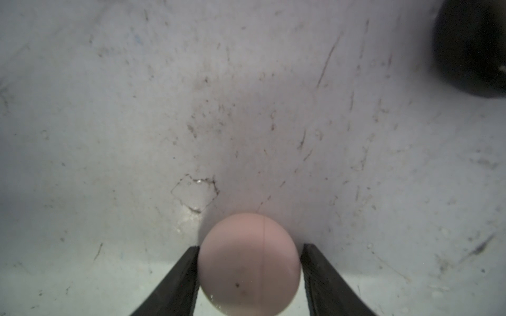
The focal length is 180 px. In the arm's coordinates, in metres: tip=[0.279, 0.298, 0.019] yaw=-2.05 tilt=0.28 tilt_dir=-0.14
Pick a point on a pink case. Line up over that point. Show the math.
Pink case: pixel (249, 262)
Going straight down, the gripper lands at: (250, 255)
Error right in the picture ≈ 0.001 m
Error up in the picture ≈ 0.011 m, after correcting for the viewing angle (in raw pixels, the point is below the landing spot)
Picture right, in the arm's axes = (cos(yaw), sin(yaw)) = (cos(-2.05), sin(-2.05)) = (-0.461, -0.887)
Picture up, in the arm's axes = (-sin(yaw), cos(yaw)) = (0.887, -0.461)
Move = error right × picture right + error up × picture up = 0.001 × (-0.461, -0.887) + 0.011 × (0.887, -0.461) = (0.009, -0.006) m
Target = tip + move = (0.279, 0.298) + (0.009, -0.006) = (0.288, 0.292) m
Length of the move = √(0.009² + (-0.006)²) = 0.011 m
Lined up to begin with (within 0.02 m)? 0.011 < 0.02, so yes
